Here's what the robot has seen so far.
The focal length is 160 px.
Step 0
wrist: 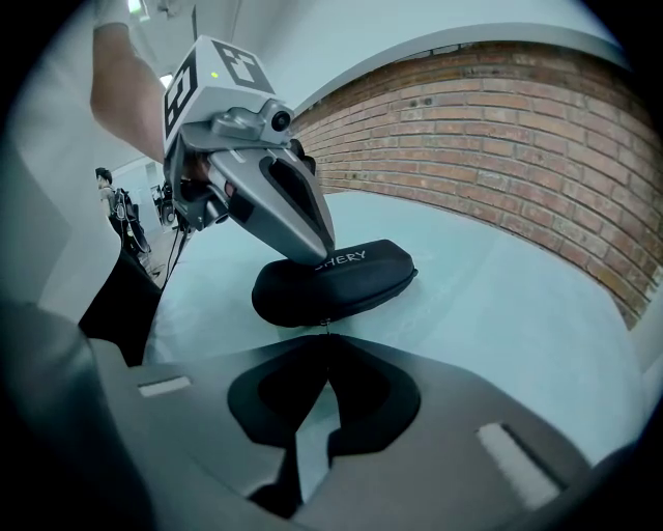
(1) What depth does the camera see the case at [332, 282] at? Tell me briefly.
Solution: 12.0 cm.
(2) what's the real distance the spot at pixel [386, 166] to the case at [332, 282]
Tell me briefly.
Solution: Approximately 81.5 cm.
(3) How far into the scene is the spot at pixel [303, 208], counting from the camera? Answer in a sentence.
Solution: The depth is 12.0 cm.
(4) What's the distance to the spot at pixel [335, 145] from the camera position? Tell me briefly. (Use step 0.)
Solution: 95.5 cm from the camera.
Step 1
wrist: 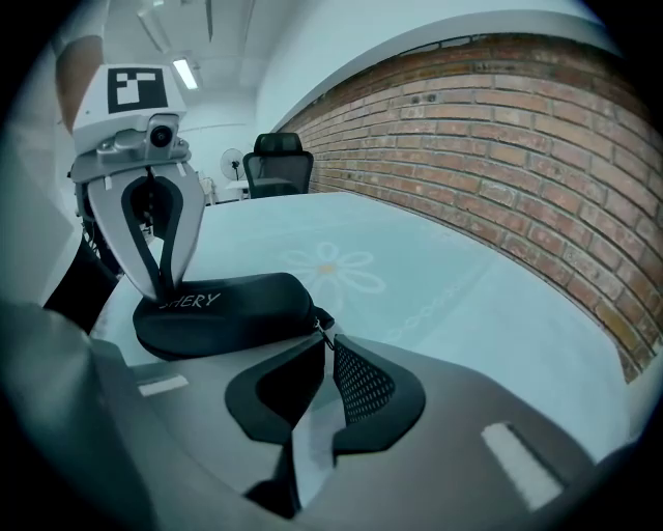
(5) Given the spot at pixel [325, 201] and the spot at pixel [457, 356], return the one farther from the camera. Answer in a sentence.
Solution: The spot at pixel [325, 201] is more distant.
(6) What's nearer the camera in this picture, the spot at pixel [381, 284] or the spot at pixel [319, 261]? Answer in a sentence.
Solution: The spot at pixel [381, 284] is the nearer one.
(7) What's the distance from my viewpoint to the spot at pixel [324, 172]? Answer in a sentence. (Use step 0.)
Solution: It's 116.5 cm away.
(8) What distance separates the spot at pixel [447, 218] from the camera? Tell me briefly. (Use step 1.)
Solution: About 46.2 cm from the camera.
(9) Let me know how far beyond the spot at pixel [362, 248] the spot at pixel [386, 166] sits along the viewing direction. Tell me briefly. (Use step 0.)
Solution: Looks like 55.4 cm.
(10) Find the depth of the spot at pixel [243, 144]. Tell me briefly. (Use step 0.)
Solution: About 8.8 cm from the camera.
